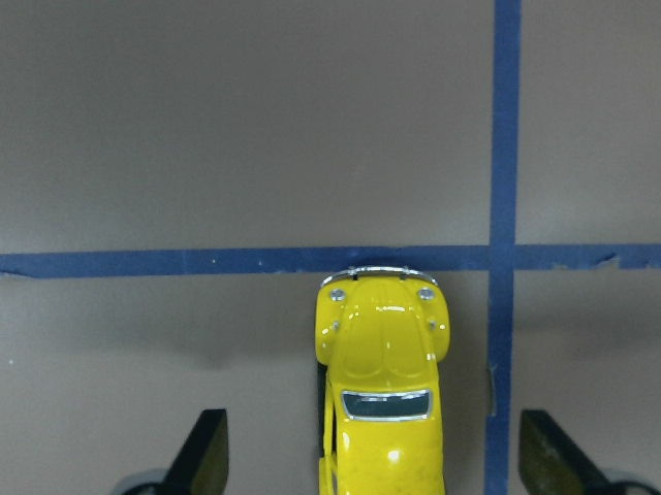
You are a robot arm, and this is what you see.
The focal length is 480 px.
(1) What's the depth to pixel (551, 167), in mm? Use a full sentence.
Solution: Relative to the camera, pixel (551, 167) sits at a depth of 181 millimeters.
(2) Which is nearest the camera out of pixel (286, 441) and pixel (412, 377)? Use a full sentence.
Solution: Between pixel (286, 441) and pixel (412, 377), the one closer to the camera is pixel (412, 377).
(3) From the viewpoint of this shot, is pixel (279, 137) under 400 millimeters away?
Solution: yes
(4) Give me the depth of pixel (513, 446). Answer in mm. Use a full sentence.
Solution: The photo places pixel (513, 446) at a depth of 194 millimeters.
(5) How far is pixel (257, 135) from where the picture was taken, in mm? Use a full sentence.
Solution: From the lens, pixel (257, 135) is about 177 millimeters away.
(6) what depth is pixel (72, 165) at
Answer in mm. Use a full sentence.
Solution: In this image, the depth of pixel (72, 165) is roughly 176 millimeters.
(7) Between pixel (513, 446) and pixel (412, 377), what's the distance, in mm? Tell me briefly.
Solution: Straight-line distance, pixel (513, 446) to pixel (412, 377): 69 millimeters.
